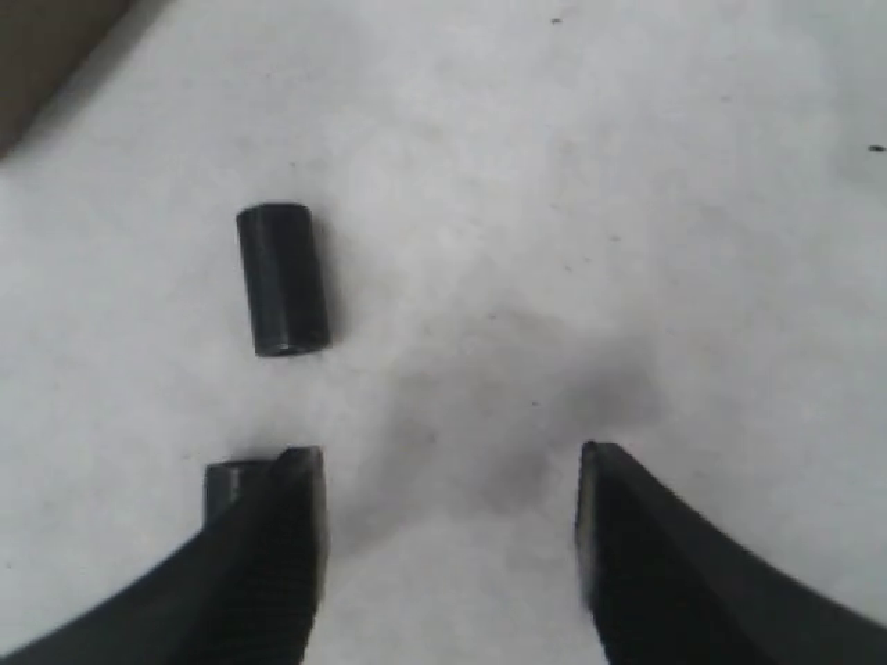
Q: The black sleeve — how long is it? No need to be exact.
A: 30 millimeters
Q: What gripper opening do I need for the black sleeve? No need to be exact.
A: 15 millimeters
